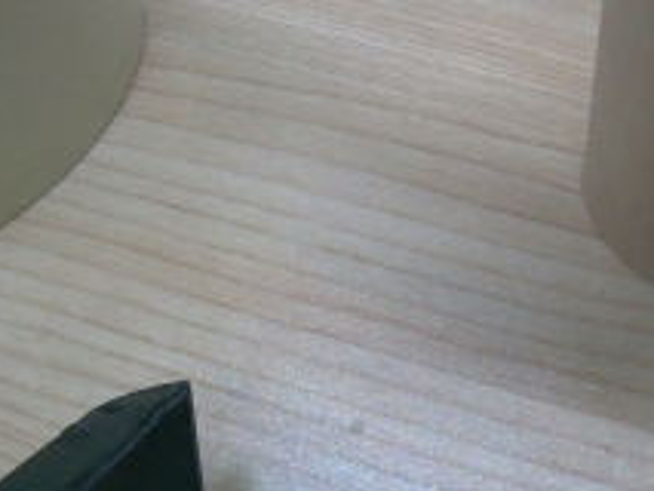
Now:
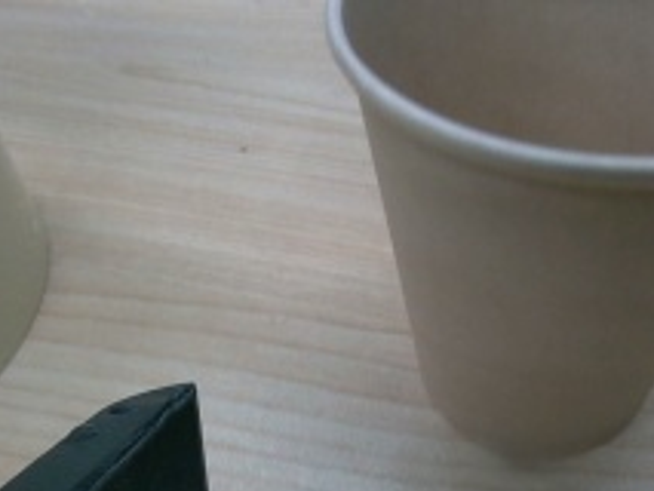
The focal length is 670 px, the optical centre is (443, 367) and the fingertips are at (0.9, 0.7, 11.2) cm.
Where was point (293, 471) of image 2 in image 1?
[428, 289]
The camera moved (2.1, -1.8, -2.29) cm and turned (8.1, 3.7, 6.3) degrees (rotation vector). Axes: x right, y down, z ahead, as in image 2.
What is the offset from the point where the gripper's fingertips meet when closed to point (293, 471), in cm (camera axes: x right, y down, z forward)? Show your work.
Match in image 1: (428, 289)
Lens distortion: small
Without the rotation = (428, 289) rotated by (-8.1, -3.7, -6.3) degrees = (382, 388)
Shift in x = 382 − 293 = 89 px
Pixels from centre = 382 − 443 = -61 px
Depth = (focal length × move right − pixels from centre × move ahead) / shift = (670 × 2.1 − (-61) × (-2.29)) / 89 = (1407 − 139.69) / 89 = 1267.31 / 89 = 14.2 cm
Right of the camera = (x − centre x) × depth / focal length = (293 − 443) × 14.2 / 670 = -3.2 cm
Down from the camera = (y − centre y) × depth / focal length = (471 − 367) × 14.2 / 670 = 2.2 cm
From the fingertips = (right, down, depth) − fingertips = (-3.2, 2.2, 14.2) − (0.9, 0.7, 11.2) = (-4.1, 1.5, 3.0) cm
Is that point where the fingertips would close? no
